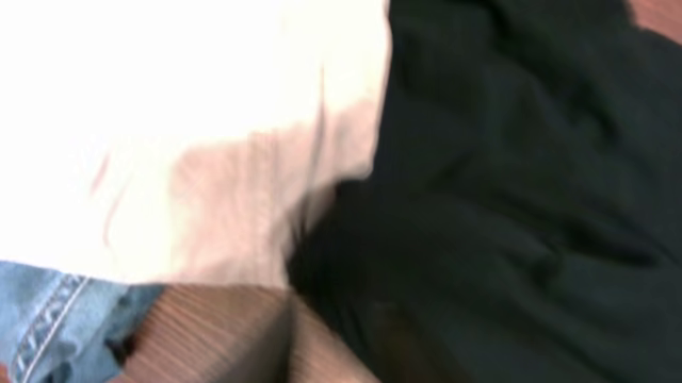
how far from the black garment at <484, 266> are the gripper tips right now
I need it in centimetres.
13.7 centimetres.
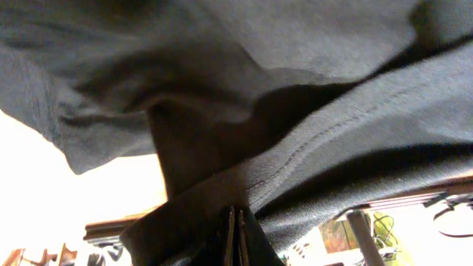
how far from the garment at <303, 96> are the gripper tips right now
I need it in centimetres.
9.1 centimetres.
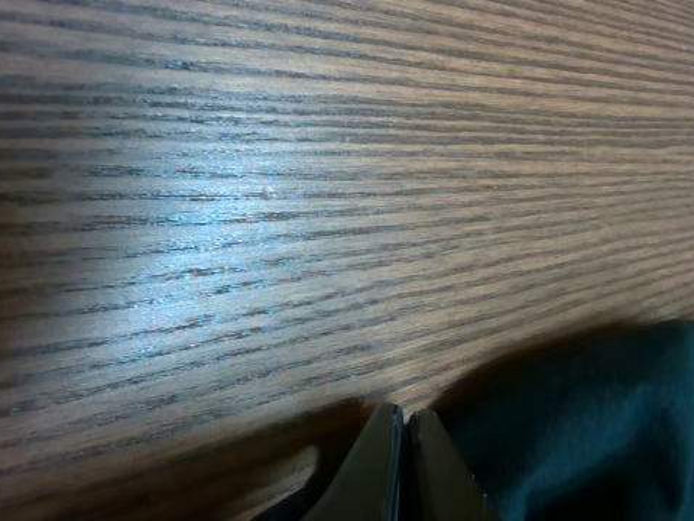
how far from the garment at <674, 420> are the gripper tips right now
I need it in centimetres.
10.1 centimetres.
